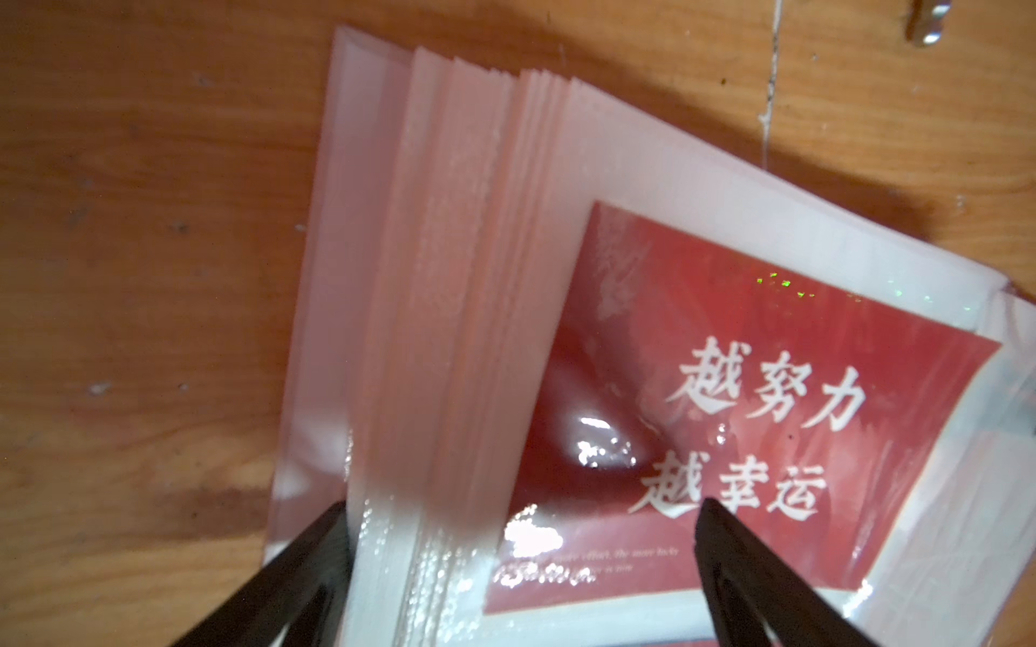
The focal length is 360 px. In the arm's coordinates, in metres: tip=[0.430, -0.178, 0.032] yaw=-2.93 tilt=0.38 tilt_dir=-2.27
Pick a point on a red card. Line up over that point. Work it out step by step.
Red card: pixel (735, 383)
Going straight down, the gripper lands at: (519, 521)
Gap right in the image ≈ 0.062 m
Gap up in the image ≈ 0.031 m
Image right, in the arm's axes = (cos(yaw), sin(yaw)) = (cos(-2.93), sin(-2.93)) = (-0.978, -0.210)
Image up, in the arm's axes = (-sin(yaw), cos(yaw)) = (0.210, -0.978)
Move = gap right * image right + gap up * image up = 0.062 * (-0.978, -0.210) + 0.031 * (0.210, -0.978) = (-0.054, -0.043) m
Goal = tip + move = (0.430, -0.178) + (-0.054, -0.043) = (0.376, -0.221) m
Distance to move = sqrt((-0.054)^2 + (-0.043)^2) = 0.069 m
Lined up before the move (within 0.02 m)? 0.069 >= 0.02, so no
